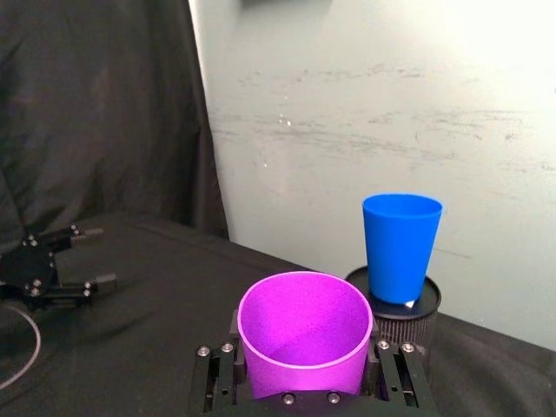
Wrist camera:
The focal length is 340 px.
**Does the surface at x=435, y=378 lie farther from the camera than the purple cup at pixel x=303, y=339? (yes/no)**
yes

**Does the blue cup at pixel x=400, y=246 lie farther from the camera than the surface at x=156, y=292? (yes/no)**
no

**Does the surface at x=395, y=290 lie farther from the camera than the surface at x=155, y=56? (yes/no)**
no

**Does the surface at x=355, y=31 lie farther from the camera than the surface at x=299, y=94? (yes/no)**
no

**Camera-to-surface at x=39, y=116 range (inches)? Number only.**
28

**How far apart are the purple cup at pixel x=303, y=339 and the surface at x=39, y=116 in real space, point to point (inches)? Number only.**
31

